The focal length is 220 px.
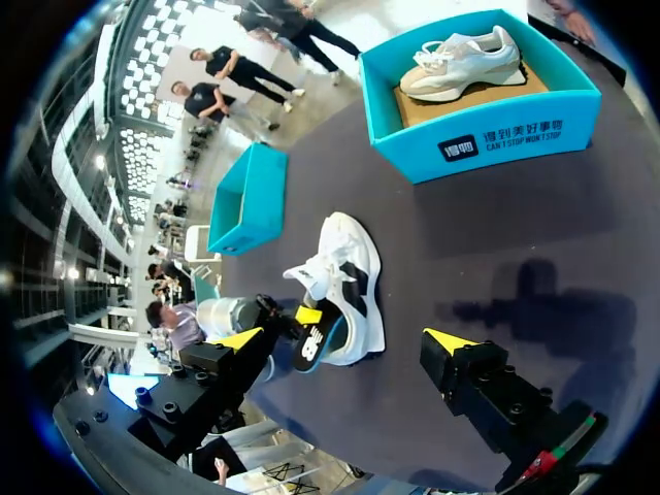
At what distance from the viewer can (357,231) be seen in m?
0.395

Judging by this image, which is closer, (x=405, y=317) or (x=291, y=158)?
(x=405, y=317)

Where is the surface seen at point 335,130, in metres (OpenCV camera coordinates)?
(-0.024, -0.349, 0.545)

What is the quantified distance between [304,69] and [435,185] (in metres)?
3.711

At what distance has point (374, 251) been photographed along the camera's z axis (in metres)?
0.401

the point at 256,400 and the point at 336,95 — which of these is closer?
the point at 256,400

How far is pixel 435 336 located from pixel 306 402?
550 mm

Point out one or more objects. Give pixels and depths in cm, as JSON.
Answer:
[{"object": "shoe", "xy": [349, 263], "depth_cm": 37.4}]

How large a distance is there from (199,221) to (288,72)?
390.7 cm

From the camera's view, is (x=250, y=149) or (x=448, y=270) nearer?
(x=448, y=270)

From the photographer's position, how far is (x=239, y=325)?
0.393m

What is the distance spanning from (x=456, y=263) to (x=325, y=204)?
33.7cm

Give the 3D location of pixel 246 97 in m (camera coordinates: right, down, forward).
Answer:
(-2.483, -3.986, 4.067)

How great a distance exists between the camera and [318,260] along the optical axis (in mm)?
346

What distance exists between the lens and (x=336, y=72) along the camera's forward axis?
6.397 feet

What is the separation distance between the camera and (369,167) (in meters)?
0.448

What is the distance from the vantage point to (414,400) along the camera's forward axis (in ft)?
1.021

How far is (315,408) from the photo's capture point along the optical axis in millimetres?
459
